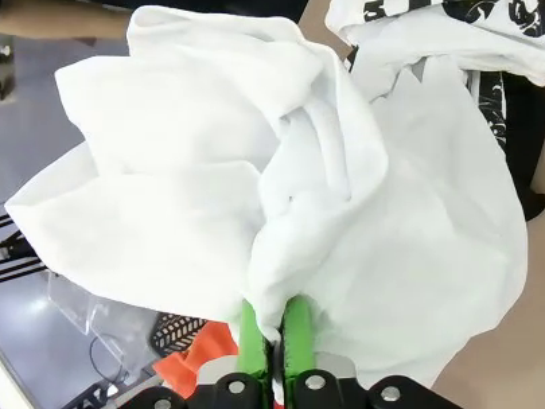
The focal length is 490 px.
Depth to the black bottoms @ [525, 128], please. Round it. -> about 46 centimetres
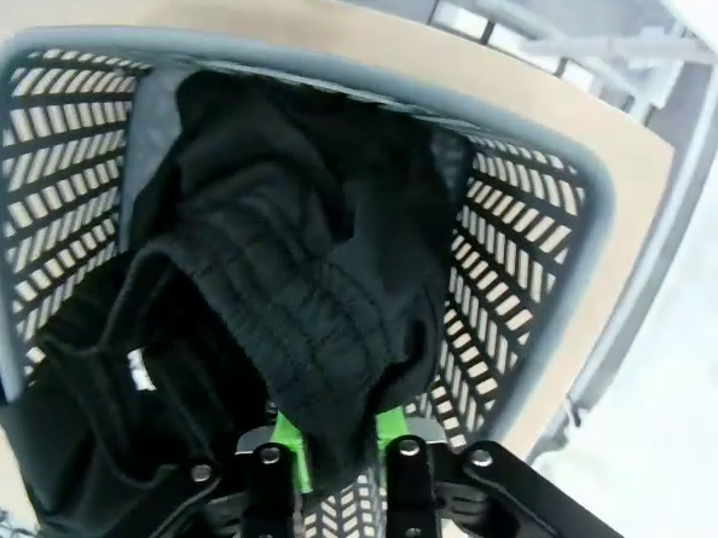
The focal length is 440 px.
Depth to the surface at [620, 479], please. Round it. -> about 139 centimetres
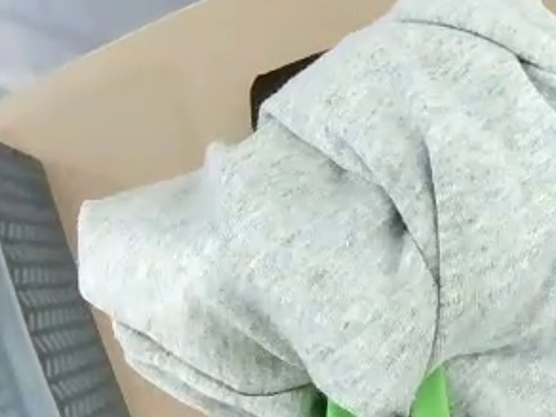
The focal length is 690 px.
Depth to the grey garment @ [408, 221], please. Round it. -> about 12 centimetres
